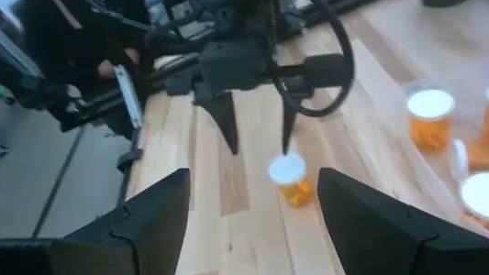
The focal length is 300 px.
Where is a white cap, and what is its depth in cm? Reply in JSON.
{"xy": [287, 170], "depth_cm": 35.7}
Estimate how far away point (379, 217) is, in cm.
6.9
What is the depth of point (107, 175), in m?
1.896
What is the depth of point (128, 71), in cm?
70.6
